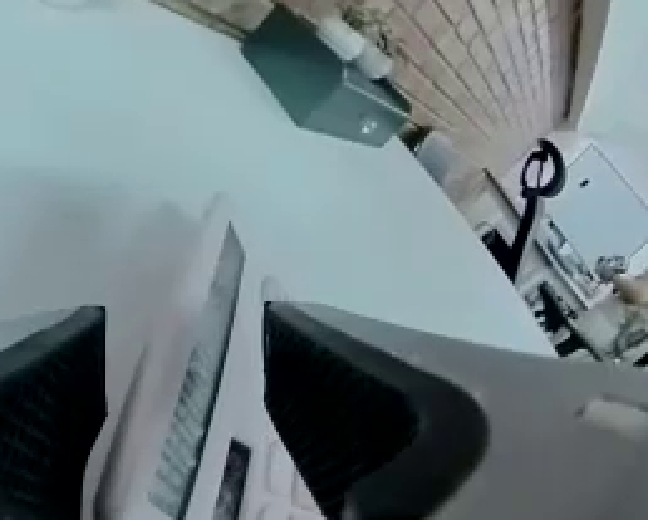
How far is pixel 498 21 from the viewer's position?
909 millimetres

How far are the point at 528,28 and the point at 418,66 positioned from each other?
0.556 m

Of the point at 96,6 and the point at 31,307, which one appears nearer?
the point at 31,307

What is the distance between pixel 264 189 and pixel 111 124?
0.434ft

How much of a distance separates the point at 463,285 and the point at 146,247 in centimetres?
43.5

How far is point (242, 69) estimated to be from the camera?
403mm

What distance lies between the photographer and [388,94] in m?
0.541

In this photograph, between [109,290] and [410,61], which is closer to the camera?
[109,290]

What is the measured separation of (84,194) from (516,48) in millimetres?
1402

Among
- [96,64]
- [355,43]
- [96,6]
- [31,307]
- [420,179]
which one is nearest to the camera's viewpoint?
[31,307]

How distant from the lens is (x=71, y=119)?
172mm

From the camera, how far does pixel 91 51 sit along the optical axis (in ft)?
0.689

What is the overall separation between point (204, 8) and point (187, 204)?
337mm

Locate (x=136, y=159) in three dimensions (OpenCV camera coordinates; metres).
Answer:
(-0.109, -0.055, 0.202)

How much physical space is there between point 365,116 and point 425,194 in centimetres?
21.4

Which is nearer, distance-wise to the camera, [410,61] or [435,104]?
[410,61]

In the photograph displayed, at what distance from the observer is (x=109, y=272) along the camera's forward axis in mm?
160

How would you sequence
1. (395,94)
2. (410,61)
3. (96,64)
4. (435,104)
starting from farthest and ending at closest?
1. (435,104)
2. (410,61)
3. (395,94)
4. (96,64)

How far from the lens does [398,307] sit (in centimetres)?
35.8

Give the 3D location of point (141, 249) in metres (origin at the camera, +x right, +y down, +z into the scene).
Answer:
(-0.089, -0.001, 0.180)

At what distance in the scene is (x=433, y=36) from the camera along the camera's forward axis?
77.7 centimetres

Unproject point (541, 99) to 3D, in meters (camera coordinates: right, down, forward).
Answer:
(1.218, -0.752, 1.943)

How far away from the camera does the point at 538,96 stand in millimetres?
1862
